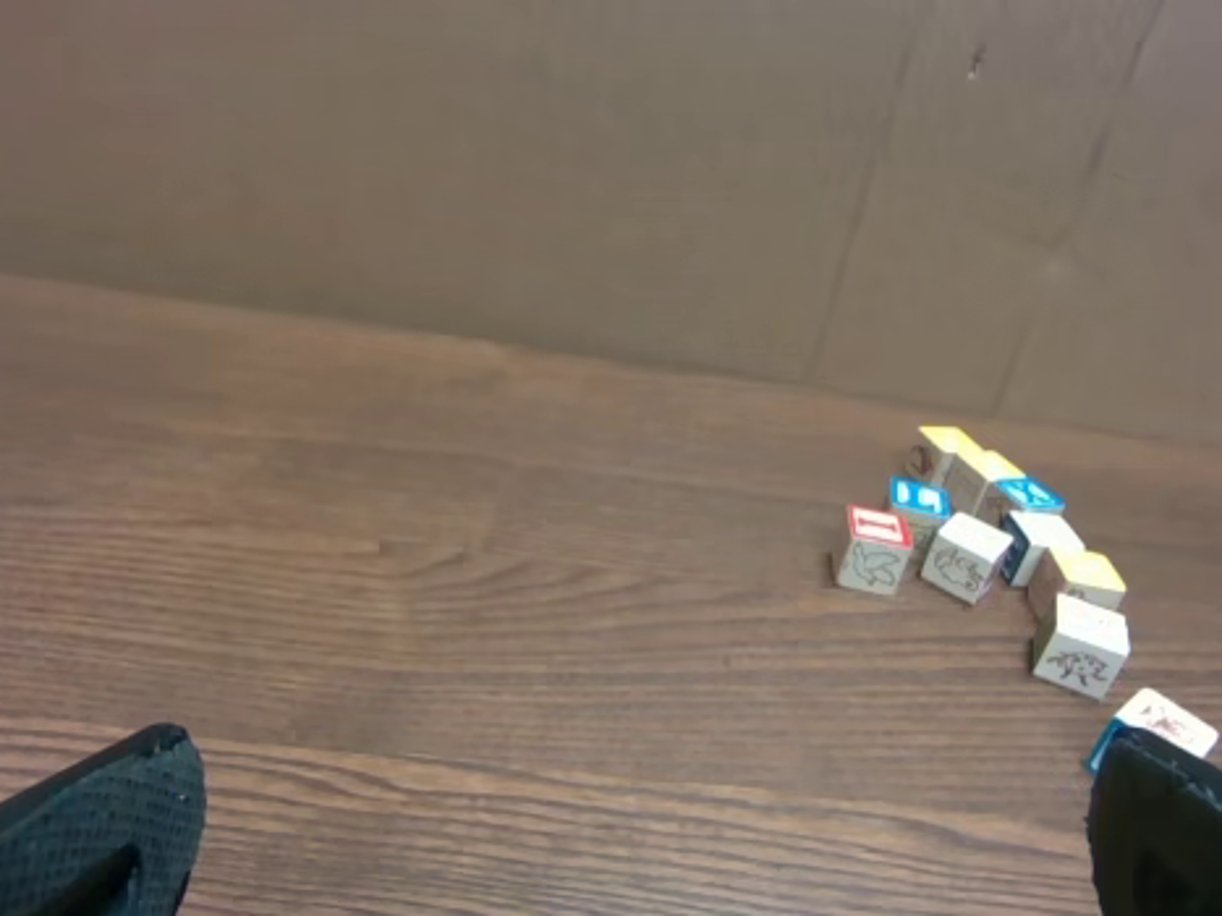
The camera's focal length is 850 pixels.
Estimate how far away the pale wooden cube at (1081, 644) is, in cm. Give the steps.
Physical span ≈ 3.8 cm
Opposite edges: (1065, 688), (1096, 607)
Span in pixels = √((1096 - 1065)² + (688 - 607)²) = 87 px
Distance from the camera = focal length · physical span / span in pixels = 850 · 3.8 / 87 = 37.1 cm
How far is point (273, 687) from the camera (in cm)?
30.9
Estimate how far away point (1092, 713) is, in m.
0.37
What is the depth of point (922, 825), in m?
0.30
